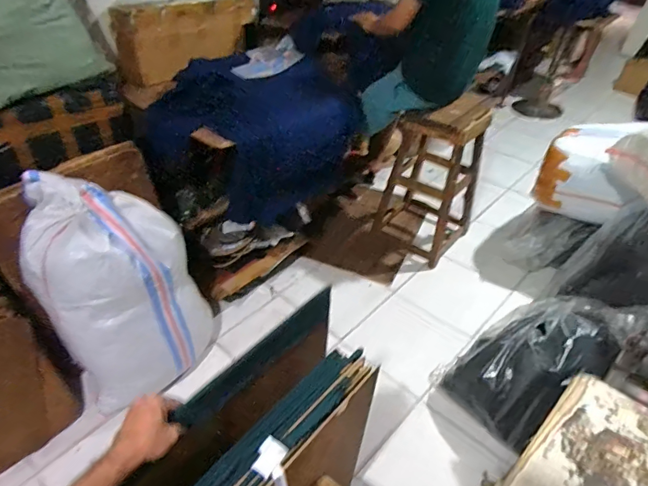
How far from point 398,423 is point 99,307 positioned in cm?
119.1

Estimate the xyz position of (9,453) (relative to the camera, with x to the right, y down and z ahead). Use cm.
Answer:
(-116.2, 77.7, 134.3)

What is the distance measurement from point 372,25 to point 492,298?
52.15 inches

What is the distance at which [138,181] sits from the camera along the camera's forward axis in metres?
1.66

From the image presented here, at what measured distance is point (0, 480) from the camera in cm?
127.2

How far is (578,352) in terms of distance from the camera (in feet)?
4.22

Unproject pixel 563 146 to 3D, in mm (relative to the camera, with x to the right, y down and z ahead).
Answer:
(1012, -402, 1975)

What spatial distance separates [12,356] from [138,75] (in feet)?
3.90

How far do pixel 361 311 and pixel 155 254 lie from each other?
3.390 ft

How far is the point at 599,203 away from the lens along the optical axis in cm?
190.7

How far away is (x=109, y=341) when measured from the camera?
1.31 m

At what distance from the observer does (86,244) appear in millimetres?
1164

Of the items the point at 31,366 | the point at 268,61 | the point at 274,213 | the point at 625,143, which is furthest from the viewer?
the point at 274,213

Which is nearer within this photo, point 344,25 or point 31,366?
point 31,366

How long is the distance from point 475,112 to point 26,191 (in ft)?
5.53

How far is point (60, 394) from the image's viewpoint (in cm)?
145.3

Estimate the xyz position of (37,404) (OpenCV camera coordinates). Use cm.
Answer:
(-107.7, 60.9, 139.8)

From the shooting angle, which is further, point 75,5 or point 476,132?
point 476,132

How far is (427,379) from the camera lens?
1.70 m

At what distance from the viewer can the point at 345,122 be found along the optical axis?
204.2 centimetres

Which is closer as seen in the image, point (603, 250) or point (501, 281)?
point (603, 250)

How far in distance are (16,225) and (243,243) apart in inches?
36.59

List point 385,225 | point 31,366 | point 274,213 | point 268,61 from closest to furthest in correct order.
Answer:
point 31,366 < point 268,61 < point 274,213 < point 385,225
